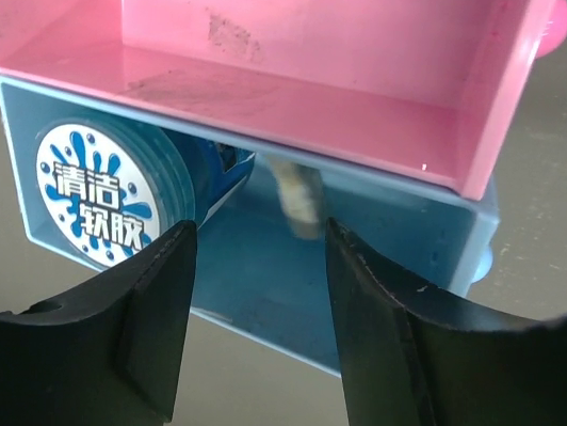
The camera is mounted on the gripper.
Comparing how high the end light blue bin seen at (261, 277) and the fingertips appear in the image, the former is lower.
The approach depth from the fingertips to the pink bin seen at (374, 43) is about 6 centimeters.
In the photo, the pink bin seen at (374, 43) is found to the right of the gripper.
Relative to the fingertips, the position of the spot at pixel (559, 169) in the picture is higher.
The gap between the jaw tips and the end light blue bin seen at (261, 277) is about 4 centimeters.
